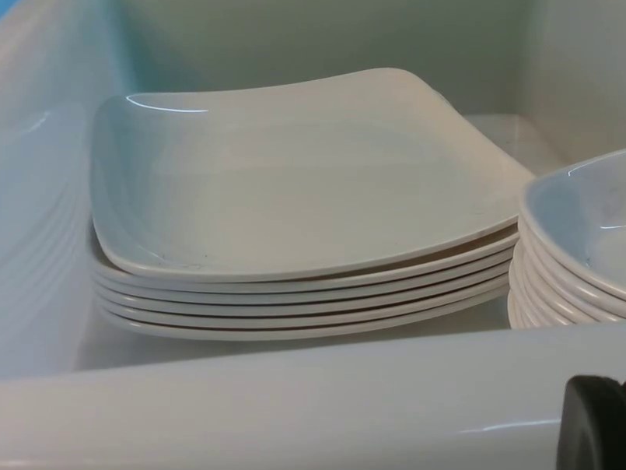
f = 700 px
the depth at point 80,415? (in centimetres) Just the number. 12.9
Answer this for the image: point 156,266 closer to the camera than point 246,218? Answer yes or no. yes
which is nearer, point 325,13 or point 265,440 point 265,440
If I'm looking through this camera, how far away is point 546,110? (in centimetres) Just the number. 56.7
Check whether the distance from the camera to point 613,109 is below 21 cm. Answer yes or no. no
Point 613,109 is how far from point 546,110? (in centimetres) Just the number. 10.3
